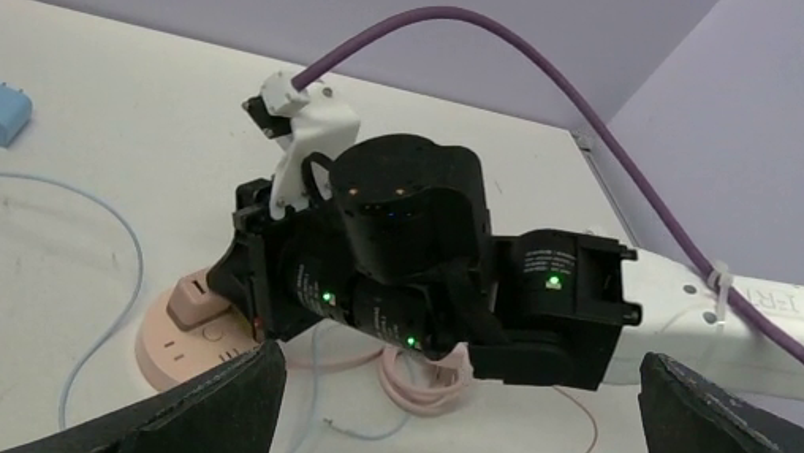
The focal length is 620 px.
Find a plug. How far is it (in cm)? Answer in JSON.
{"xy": [7, 110], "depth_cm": 50.7}
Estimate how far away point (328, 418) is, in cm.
53.7
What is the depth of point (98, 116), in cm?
58.1
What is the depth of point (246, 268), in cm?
41.1
